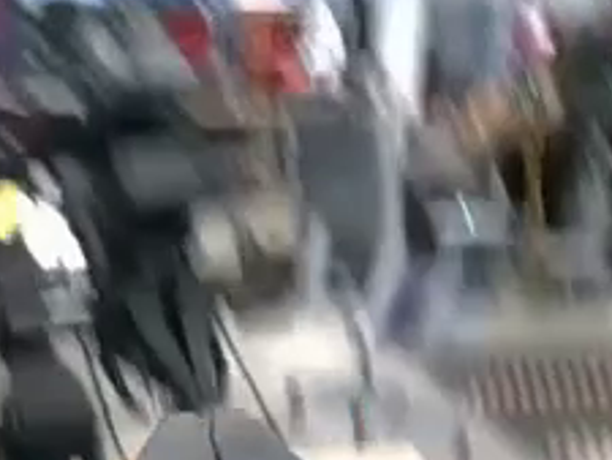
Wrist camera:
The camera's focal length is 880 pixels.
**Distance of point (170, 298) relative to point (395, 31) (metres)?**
4.4m

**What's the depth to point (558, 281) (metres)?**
5.3m

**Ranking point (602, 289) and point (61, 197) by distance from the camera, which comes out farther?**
point (602, 289)

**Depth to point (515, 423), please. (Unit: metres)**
3.6m

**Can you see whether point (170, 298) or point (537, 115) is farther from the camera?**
point (537, 115)

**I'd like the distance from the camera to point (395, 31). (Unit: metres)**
4.8m

